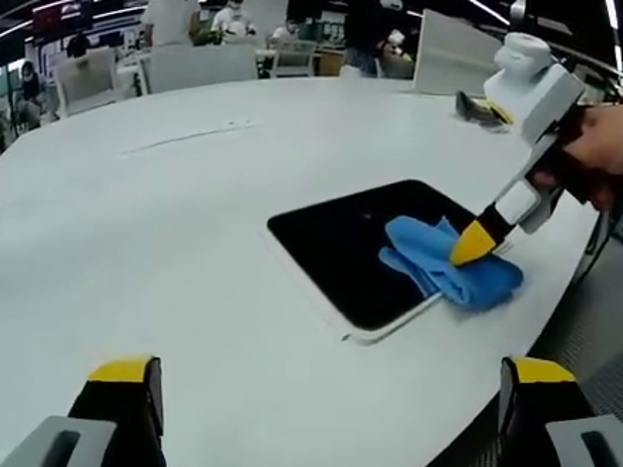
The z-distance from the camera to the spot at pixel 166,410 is 0.153 meters.
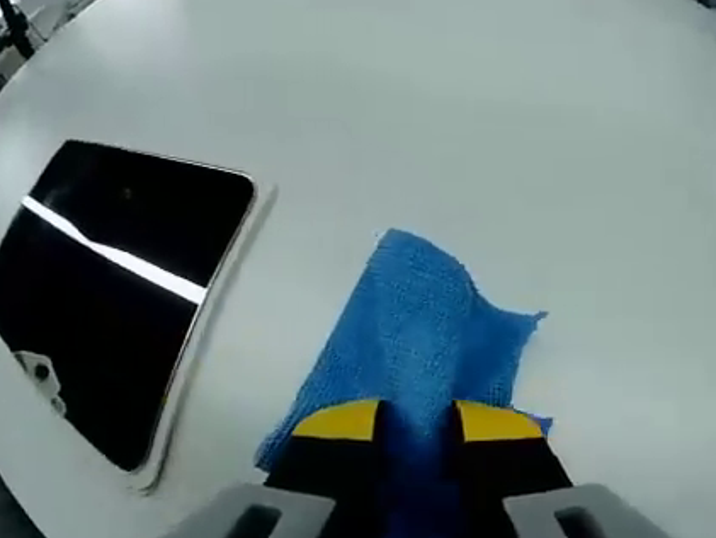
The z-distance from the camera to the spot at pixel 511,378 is 0.116 meters.
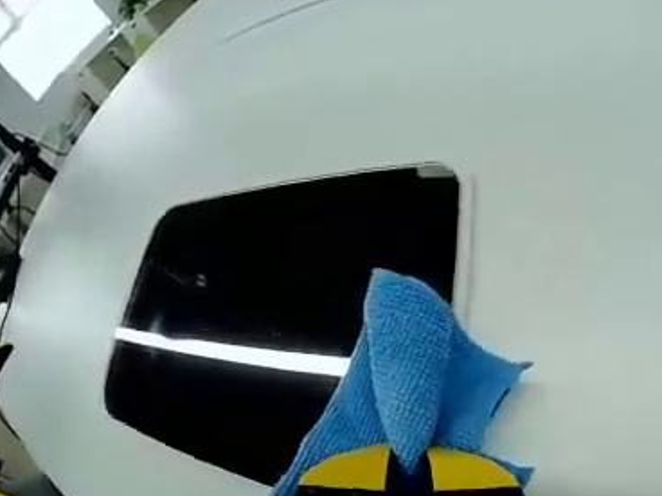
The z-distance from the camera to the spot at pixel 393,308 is 0.118 meters.
